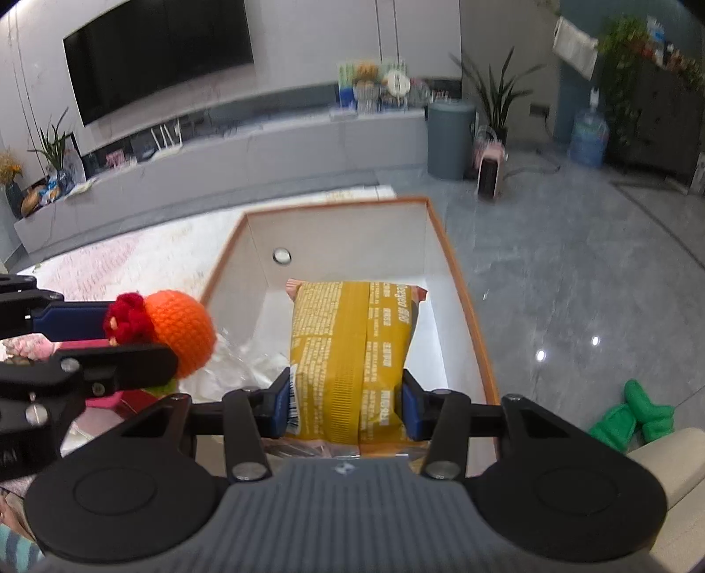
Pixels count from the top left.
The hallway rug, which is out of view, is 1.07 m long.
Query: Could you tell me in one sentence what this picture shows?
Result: A black gripper holds a packaged item over an open white box in a living room with a grey floor, a wall-mounted screen and some potted plants.
Query: From the camera, how far is the spot at x=271, y=247? (Unit: feet)
Result: 1.3
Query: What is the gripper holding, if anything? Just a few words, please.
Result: A yellow packet with printed text
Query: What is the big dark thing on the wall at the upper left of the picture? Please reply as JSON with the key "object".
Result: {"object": "television"}
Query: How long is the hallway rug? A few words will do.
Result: 1.07 m
